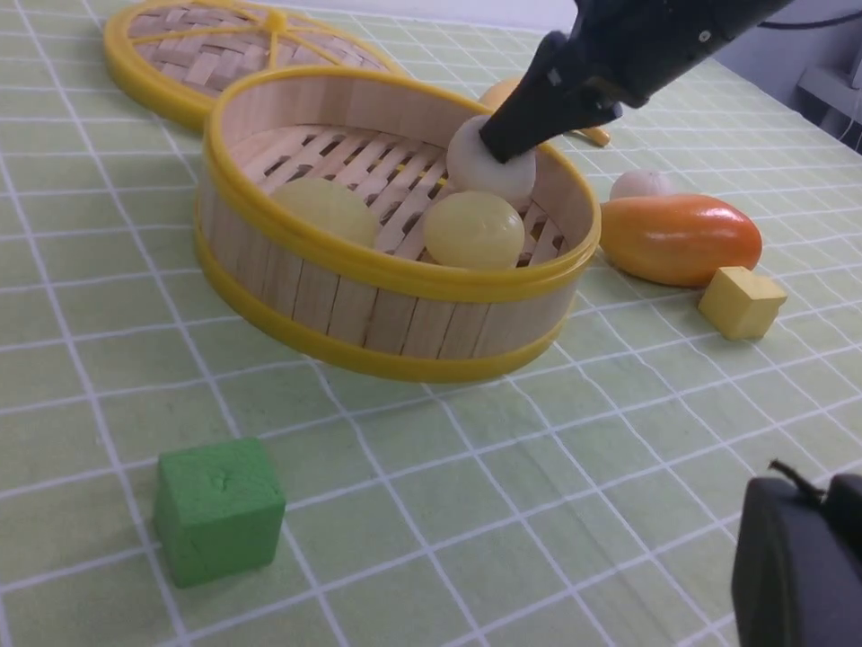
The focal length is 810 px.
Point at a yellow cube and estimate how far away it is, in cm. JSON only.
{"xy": [744, 297], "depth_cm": 51.9}
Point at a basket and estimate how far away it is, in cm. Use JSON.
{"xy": [401, 317], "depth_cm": 38.1}
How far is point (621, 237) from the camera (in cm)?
53.6
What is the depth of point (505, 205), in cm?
45.2
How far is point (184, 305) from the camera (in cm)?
39.6
